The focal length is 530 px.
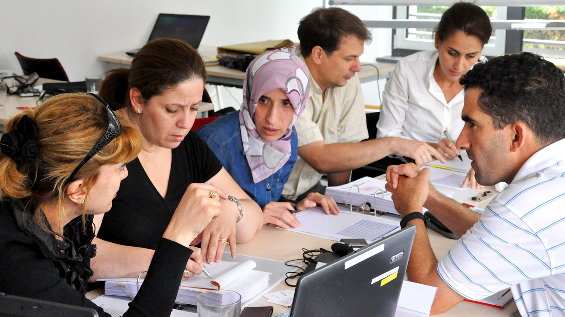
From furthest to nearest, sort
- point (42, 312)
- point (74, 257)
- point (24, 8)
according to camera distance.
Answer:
point (24, 8), point (74, 257), point (42, 312)

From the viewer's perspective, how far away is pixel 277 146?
2.12m

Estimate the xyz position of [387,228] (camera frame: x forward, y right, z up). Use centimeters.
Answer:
(174, 35, -23)

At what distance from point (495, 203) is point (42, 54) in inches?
167

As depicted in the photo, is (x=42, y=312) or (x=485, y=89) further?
(x=485, y=89)

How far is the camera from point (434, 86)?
2.81 m

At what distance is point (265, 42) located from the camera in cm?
450

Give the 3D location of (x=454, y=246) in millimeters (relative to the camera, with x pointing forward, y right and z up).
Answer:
(1264, 411, -210)

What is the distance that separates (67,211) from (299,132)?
1.41m

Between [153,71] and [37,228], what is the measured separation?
69 cm

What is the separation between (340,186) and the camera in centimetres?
206

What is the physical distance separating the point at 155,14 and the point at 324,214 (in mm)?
3892

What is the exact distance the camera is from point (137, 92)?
1.64 meters

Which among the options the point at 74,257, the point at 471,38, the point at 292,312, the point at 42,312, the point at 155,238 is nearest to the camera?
the point at 42,312

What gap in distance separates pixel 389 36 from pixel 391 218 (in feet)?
18.4

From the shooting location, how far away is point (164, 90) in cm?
160

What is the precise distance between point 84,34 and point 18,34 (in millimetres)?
570

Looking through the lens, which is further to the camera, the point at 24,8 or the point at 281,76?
the point at 24,8

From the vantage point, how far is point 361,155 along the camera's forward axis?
2492 millimetres

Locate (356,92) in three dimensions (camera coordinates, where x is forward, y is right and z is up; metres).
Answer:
(2.85, 0.40, 0.36)

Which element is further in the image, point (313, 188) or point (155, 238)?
point (313, 188)

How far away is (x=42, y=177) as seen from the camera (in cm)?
105

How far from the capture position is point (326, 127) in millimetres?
2699
